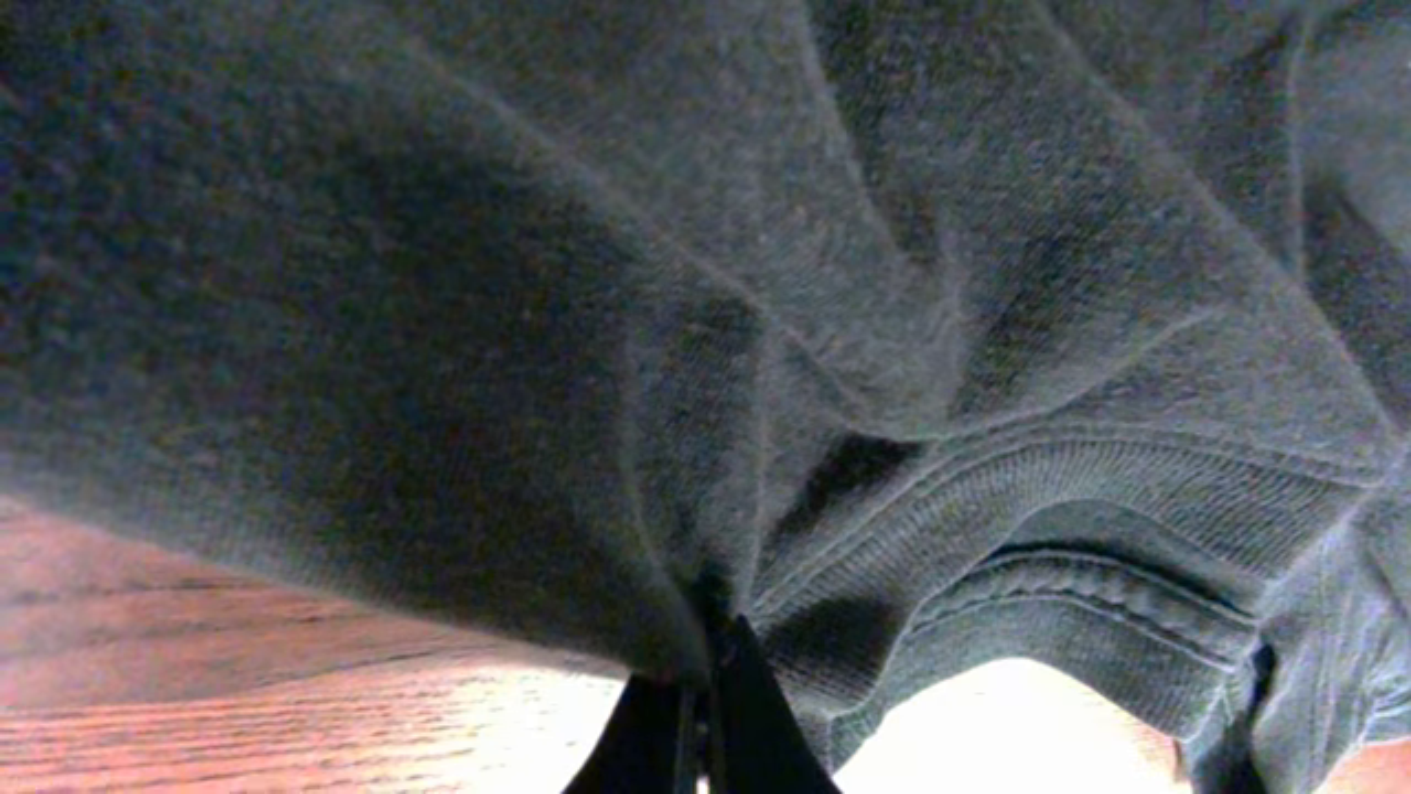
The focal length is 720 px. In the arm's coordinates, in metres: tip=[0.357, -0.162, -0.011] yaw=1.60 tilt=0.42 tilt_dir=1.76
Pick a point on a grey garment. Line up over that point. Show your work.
Grey garment: at (569, 312)
Spot straight below the gripper: (692, 636)
Gap right in the image ≈ -0.014 m
Gap up in the image ≈ 0.045 m
Image right, in the arm's axes = (cos(yaw), sin(yaw)) = (cos(1.60), sin(1.60)) = (-0.029, 1.000)
Image up, in the arm's axes = (-sin(yaw), cos(yaw)) = (-1.000, -0.029)
Move = gap right × image right + gap up × image up = -0.014 × (-0.029, 1.000) + 0.045 × (-1.000, -0.029) = (-0.045, -0.015) m
New position = tip + move = (0.357, -0.162) + (-0.045, -0.015) = (0.312, -0.177) m
Distance to move = √((-0.045)² + (-0.015)²) = 0.047 m
Lined up to begin with (within 0.02 m)? 0.047 ≥ 0.02, so no
